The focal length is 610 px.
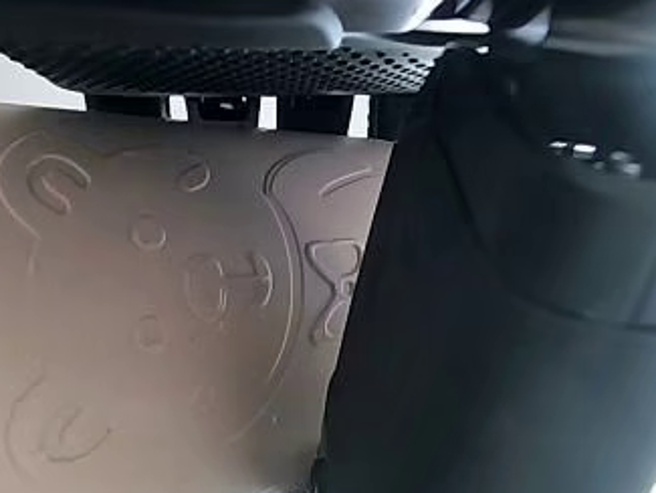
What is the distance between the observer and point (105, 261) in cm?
9.3

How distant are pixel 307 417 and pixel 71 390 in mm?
40

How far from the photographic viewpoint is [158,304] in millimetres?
96

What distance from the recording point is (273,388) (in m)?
0.105

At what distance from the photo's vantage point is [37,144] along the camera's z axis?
0.093 metres

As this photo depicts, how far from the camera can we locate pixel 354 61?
8.1cm

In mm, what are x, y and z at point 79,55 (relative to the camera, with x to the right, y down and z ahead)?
(-30, -23, 71)

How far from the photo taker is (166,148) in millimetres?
97

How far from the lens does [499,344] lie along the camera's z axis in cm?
7.5

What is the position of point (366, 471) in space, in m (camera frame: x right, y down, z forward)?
(0.006, 0.034, 0.095)

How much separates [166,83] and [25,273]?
0.124 ft

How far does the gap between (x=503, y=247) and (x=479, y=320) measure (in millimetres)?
11

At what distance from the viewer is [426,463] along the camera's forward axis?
0.087m

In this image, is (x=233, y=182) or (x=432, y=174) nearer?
(x=432, y=174)

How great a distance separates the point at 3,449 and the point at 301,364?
4.8cm

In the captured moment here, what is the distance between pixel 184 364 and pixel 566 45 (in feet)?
0.236

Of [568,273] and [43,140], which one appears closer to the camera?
[568,273]

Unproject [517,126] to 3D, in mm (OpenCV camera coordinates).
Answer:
(19, -12, 63)

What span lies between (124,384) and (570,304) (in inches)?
2.61

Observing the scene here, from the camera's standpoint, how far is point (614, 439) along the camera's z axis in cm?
7.9

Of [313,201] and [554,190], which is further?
[313,201]
